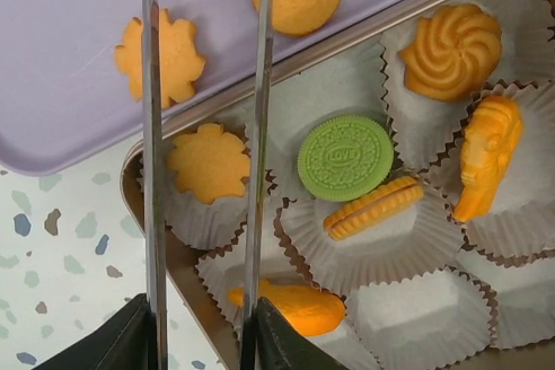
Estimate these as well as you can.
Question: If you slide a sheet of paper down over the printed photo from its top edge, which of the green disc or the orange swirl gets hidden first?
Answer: The orange swirl.

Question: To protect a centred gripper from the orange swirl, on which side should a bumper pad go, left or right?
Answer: Right.

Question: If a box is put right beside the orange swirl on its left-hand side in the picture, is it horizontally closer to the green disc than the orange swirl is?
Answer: Yes.

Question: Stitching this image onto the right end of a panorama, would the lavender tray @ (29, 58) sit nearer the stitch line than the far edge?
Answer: Yes.

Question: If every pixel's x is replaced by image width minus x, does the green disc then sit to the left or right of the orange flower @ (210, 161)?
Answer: Left.

